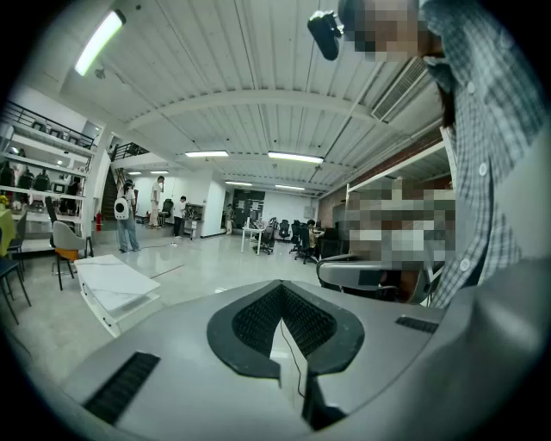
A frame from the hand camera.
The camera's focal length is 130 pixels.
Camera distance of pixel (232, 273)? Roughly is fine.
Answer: About 230 cm from the camera.
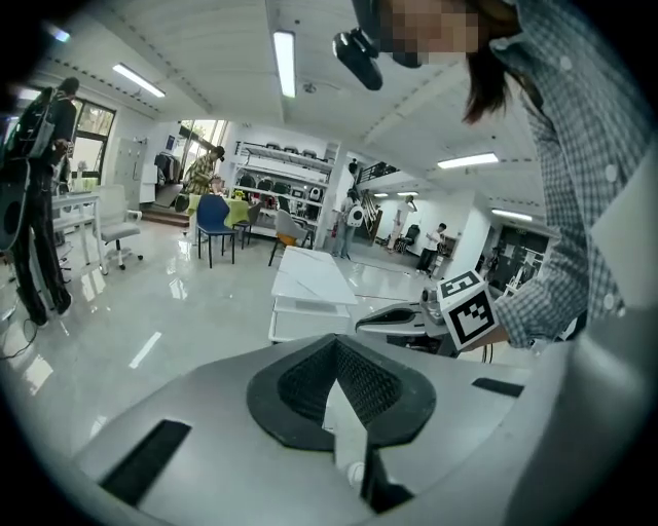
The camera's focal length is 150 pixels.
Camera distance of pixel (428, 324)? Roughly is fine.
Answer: About 19 cm from the camera.
